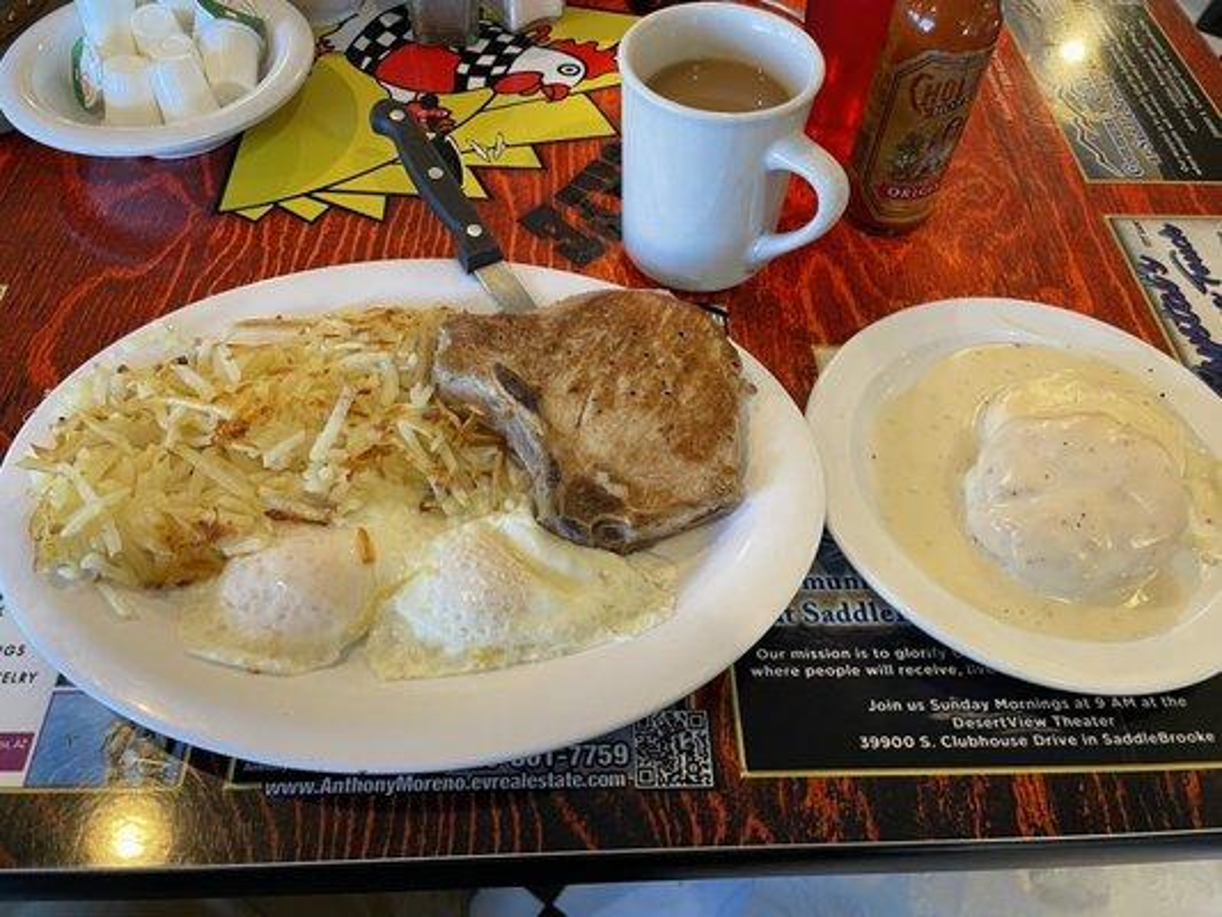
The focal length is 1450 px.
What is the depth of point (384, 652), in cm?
51.8
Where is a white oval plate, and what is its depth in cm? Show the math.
Location: (922, 592)
Edges: (863, 331), (1165, 688)
Size in pixels = sqrt((1165 - 863)^2 + (688 - 331)^2) = 468 px
Real size ≈ 18.6 cm
Distance from the camera = focal length * real size / size in pixels = 1450 * 18.6 / 468 = 57.6 cm
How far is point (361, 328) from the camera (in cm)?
59.8
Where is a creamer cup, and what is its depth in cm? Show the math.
Location: (230, 58)
Edges: (223, 19), (237, 99)
Size in pixels = sqrt((237 - 223)^2 + (99 - 19)^2) = 81 px
Real size ≈ 4.0 cm
Distance from the camera = focal length * real size / size in pixels = 1450 * 4.0 / 81 = 71.6 cm
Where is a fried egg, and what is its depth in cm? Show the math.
Location: (512, 599)
Edges: (374, 624), (672, 576)
Size in pixels = sqrt((672 - 374)^2 + (624 - 576)^2) = 302 px
Real size ≈ 10.9 cm
Distance from the camera = focal length * real size / size in pixels = 1450 * 10.9 / 302 = 52.3 cm
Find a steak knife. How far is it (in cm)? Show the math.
Location: (450, 207)
Edges: (381, 102), (521, 310)
Size in pixels = sqrt((521 - 381)^2 + (310 - 102)^2) = 251 px
Real size ≈ 11.2 cm
Distance from the camera = focal length * real size / size in pixels = 1450 * 11.2 / 251 = 64.7 cm
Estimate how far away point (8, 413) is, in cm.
60.7
